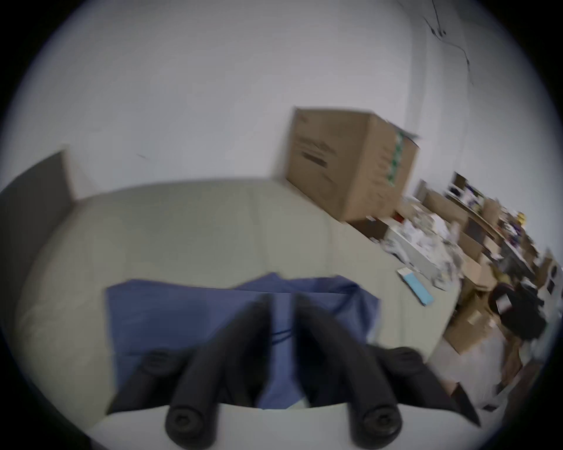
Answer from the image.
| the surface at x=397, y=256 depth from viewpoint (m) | 0.579 |
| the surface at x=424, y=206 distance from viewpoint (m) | 1.117 |
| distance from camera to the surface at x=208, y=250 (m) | 0.445 |
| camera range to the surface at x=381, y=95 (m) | 1.072 |
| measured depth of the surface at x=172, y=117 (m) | 0.648 |
